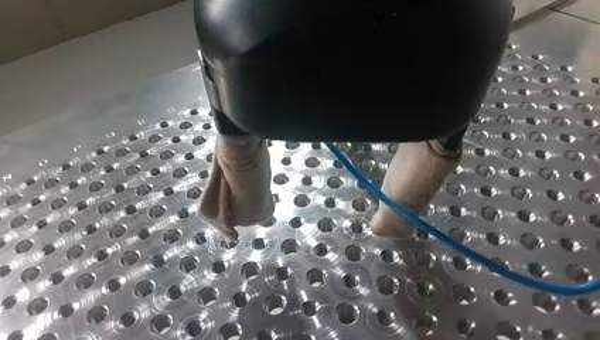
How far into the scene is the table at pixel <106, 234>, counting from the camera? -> 0.206 meters
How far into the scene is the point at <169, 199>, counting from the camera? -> 0.219 meters
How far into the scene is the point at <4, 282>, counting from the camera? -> 0.191 meters
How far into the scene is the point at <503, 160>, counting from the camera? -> 0.213 meters
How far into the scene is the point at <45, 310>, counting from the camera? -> 0.178 meters
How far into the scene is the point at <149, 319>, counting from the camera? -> 0.170 meters
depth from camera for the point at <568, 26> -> 0.306 meters
